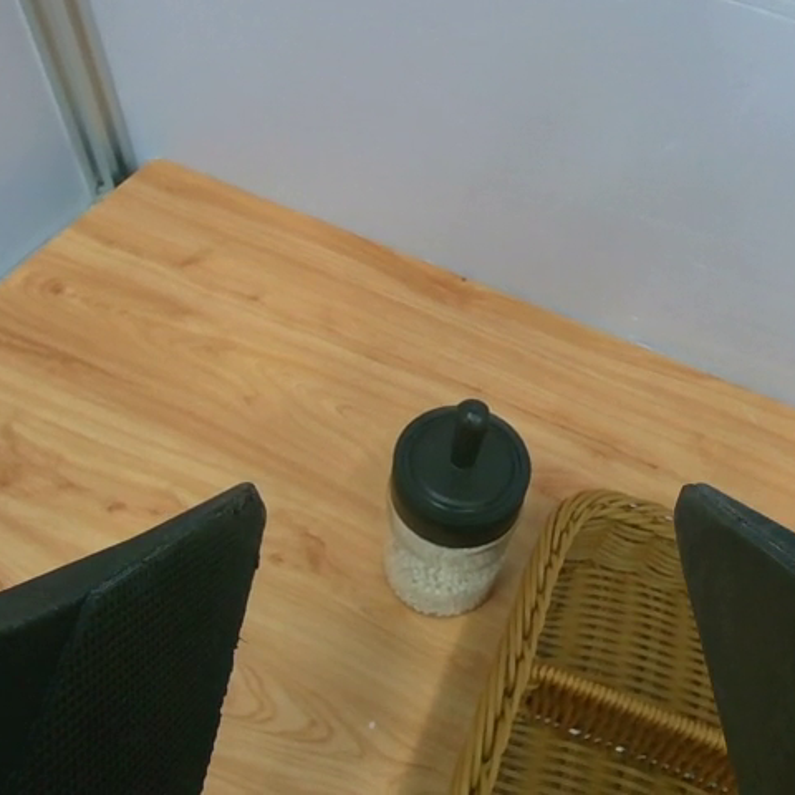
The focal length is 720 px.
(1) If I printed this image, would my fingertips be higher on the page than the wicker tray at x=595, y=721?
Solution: Yes.
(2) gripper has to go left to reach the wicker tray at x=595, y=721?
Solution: No.
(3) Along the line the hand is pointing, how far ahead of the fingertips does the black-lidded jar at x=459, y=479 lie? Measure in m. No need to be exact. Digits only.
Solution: 0.09
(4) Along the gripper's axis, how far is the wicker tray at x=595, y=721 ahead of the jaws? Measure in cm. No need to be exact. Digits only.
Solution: 2
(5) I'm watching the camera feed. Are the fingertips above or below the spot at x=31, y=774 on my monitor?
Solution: Above.
